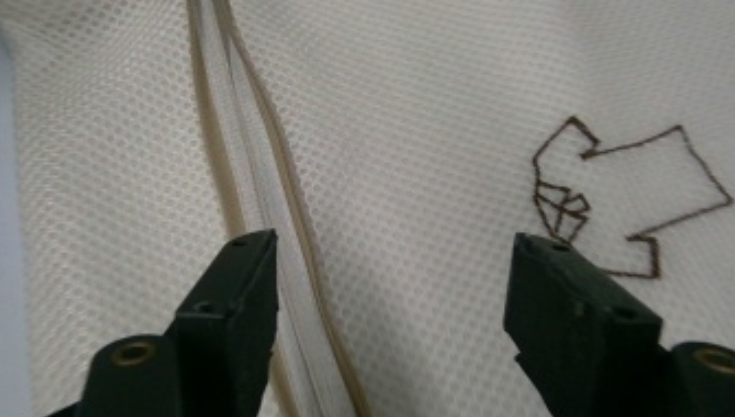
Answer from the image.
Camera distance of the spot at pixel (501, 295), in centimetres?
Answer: Around 15.9 centimetres.
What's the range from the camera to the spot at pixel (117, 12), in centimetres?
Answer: Around 19.8 centimetres.
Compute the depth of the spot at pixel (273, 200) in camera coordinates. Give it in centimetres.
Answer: Around 16.6 centimetres.
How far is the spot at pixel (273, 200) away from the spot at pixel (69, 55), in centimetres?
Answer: Around 10.8 centimetres.
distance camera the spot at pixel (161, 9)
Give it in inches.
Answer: Around 7.8 inches.
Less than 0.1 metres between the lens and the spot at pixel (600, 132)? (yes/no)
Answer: No.
